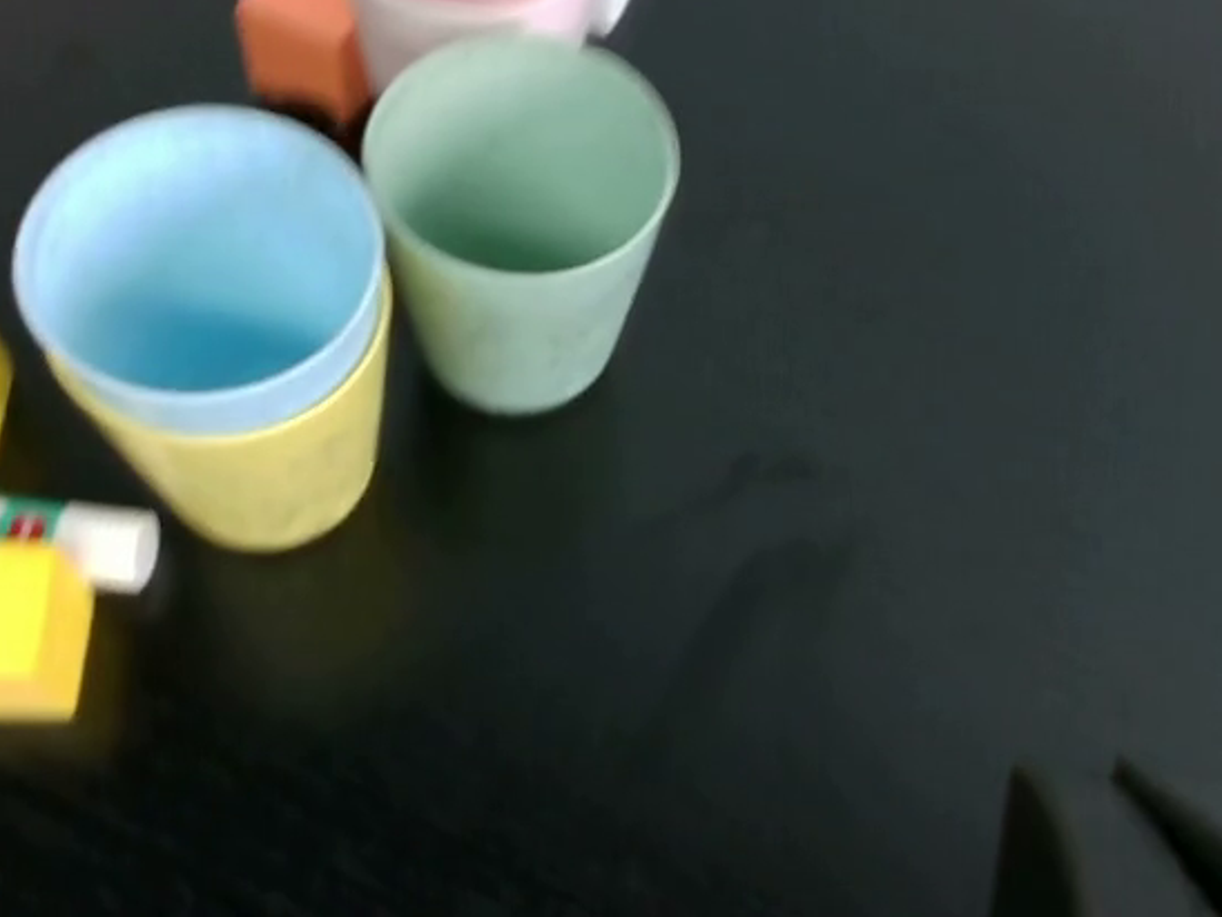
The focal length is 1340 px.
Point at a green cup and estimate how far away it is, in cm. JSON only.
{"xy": [520, 228], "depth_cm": 41.1}
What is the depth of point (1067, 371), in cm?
42.5
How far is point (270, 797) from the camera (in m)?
0.35
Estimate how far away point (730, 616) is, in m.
0.38
